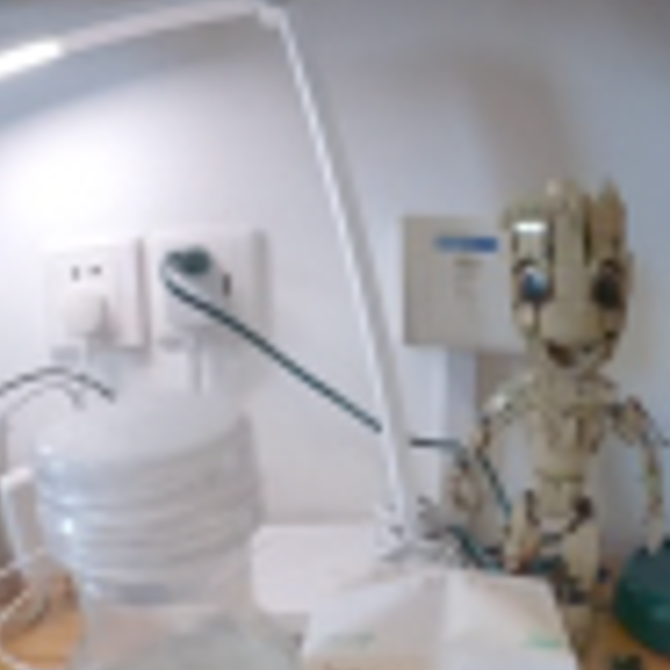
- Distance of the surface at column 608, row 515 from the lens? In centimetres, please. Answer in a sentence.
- The surface at column 608, row 515 appears at a camera distance of 44.8 centimetres.
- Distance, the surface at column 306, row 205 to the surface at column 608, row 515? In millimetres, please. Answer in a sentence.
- The surface at column 306, row 205 and the surface at column 608, row 515 sit about 327 millimetres from each other.
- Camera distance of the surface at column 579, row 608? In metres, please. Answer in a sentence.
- The camera is separated from the surface at column 579, row 608 by 0.313 metres.
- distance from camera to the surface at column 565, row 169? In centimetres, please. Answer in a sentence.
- The camera is separated from the surface at column 565, row 169 by 43.2 centimetres.
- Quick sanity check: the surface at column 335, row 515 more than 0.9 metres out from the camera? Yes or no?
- no
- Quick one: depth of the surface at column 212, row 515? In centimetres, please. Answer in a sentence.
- Relative to the camera, the surface at column 212, row 515 sits at a depth of 8.9 centimetres.
